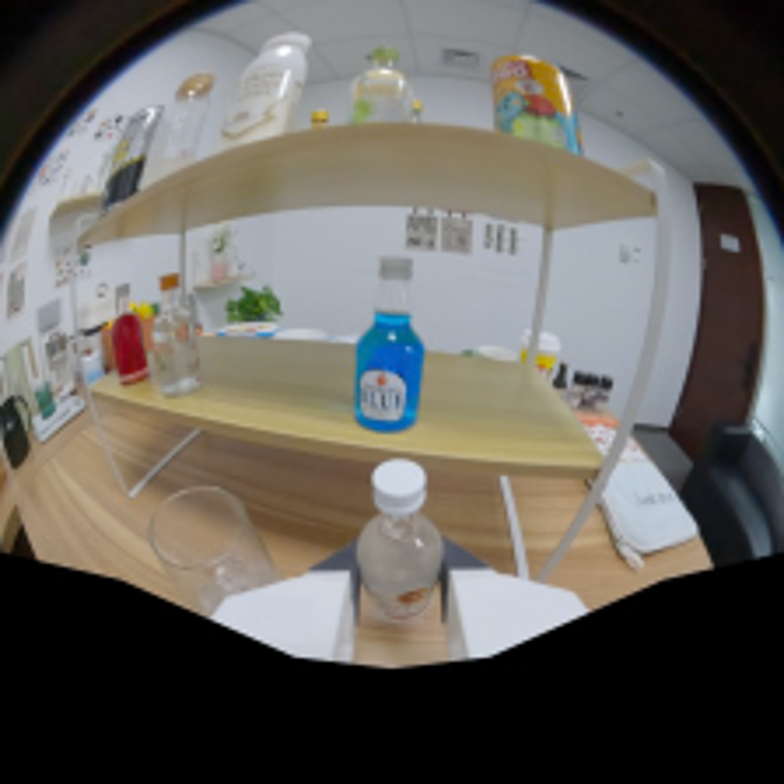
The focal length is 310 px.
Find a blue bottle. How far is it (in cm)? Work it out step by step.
Pixel: (390, 358)
Edges: (388, 260), (388, 428)
Apparent size = 428 - 260 = 168 px
True size ≈ 9.4 cm
Depth = focal length * true size / apparent size = 310 * 9.4 / 168 = 17.3 cm
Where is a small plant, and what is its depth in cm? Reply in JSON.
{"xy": [253, 306], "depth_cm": 131.6}
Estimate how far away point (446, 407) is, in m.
0.216
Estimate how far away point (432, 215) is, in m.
1.653
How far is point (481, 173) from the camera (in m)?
0.139
